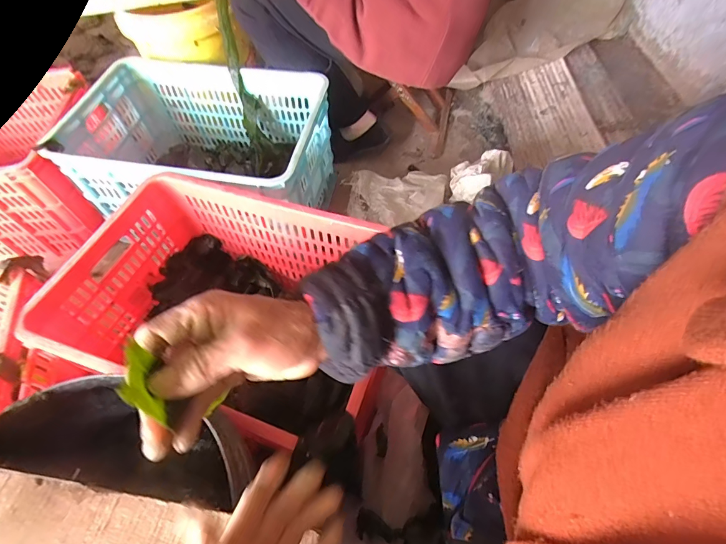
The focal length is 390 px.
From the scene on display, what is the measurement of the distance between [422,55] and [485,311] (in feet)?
2.690

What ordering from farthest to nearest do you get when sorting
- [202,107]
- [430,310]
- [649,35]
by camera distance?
[649,35], [202,107], [430,310]

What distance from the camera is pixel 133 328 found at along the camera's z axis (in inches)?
29.96

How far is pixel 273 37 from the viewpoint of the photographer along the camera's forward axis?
0.888 metres

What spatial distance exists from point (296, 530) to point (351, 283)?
18.3cm

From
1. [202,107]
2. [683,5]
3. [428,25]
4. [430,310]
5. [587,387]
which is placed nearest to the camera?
[587,387]

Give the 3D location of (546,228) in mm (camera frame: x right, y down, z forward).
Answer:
(130, -31, 276)

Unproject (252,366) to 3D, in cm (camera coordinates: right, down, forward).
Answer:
(-6.8, 5.8, 23.8)

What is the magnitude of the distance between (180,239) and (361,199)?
1.459ft

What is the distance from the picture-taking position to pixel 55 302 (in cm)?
62.3

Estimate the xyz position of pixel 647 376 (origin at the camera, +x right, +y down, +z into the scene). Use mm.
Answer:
(126, 46, 172)

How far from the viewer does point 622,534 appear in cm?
15.4

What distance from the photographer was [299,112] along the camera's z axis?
1.007 meters

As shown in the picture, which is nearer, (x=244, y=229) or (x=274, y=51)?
(x=244, y=229)

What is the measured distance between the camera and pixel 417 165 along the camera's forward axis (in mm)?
1198

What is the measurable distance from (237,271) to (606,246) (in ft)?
2.525

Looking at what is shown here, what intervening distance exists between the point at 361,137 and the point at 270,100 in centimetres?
27.8

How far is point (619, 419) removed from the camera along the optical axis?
0.158 m

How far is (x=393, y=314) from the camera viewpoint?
0.904 feet

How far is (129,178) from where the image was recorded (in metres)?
0.801

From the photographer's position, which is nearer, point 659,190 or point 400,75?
point 659,190

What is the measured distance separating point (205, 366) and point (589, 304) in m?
0.248

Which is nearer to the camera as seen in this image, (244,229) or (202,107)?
(244,229)
